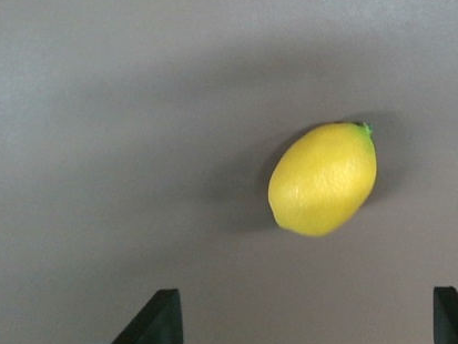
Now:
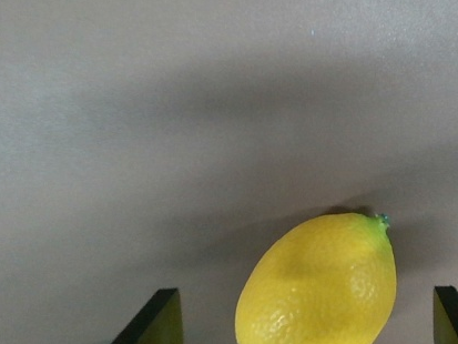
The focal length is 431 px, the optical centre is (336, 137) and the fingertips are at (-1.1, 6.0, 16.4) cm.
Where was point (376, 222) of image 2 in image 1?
[364, 128]
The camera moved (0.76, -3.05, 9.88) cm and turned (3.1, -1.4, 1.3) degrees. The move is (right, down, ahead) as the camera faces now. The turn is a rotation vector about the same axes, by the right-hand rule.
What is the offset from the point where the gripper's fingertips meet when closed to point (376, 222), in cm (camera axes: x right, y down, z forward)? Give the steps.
Match in image 1: (364, 128)
Lens distortion: small
Corrected for the turn = (364, 128) rotated by (-3.1, 1.4, -1.3) degrees = (375, 151)
Disparity in y = 151 - 222 = -71 px
Pixels from centre = 151 - 137 = 14 px
Depth = (focal length * move down - pixels from centre * move ahead) / disparity = (431 * (-3.05) - 14 * 9.88) / (-71) = (-1314.55 - 138.32) / (-71) = -1452.87 / (-71) = 20.5 cm
Right of the camera = (x - centre x) * depth / focal length = (376 - 336) * 20.5 / 431 = 1.9 cm
Down from the camera = (y - centre y) * depth / focal length = (222 - 137) * 20.5 / 431 = 4.0 cm
From the fingertips = (right, down, depth) - fingertips = (1.9, 4.0, 20.5) - (-1.1, 6.0, 16.4) = (3.0, -2.0, 4.1) cm
Would the fingertips close on that exact spot? no
